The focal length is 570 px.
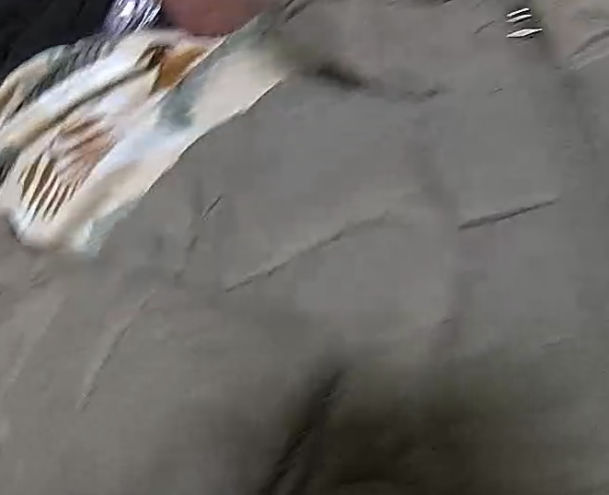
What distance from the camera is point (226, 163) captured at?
284 millimetres

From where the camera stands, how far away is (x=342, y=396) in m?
0.17

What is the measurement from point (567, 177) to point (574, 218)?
0.74 inches

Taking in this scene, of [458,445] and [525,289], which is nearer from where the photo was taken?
[458,445]

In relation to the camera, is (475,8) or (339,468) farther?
(475,8)

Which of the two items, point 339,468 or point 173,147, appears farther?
point 173,147

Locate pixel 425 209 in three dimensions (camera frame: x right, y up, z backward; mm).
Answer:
(44, 15, -206)

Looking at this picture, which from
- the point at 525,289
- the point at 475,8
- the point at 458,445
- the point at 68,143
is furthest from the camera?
the point at 68,143

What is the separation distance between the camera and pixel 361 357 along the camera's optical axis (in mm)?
180

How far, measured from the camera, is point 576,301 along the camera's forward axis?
0.16 metres

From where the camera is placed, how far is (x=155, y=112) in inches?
15.79

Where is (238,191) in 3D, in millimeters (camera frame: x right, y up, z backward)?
(-30, 27, -264)

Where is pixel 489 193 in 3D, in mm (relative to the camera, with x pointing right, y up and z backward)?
(66, 22, -197)

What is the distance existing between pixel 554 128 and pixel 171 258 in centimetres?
17.9

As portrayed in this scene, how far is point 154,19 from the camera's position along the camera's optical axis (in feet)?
1.80

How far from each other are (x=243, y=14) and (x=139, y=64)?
10.5 cm

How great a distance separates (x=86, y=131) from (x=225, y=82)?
151 mm

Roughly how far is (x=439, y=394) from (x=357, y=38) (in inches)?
6.92

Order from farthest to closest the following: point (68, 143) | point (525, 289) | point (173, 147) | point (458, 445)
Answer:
point (68, 143) → point (173, 147) → point (525, 289) → point (458, 445)

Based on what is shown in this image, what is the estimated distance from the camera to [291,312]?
0.670 ft

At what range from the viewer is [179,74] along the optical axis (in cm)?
47.1

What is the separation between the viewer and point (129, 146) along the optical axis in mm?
396

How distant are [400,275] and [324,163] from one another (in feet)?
0.24
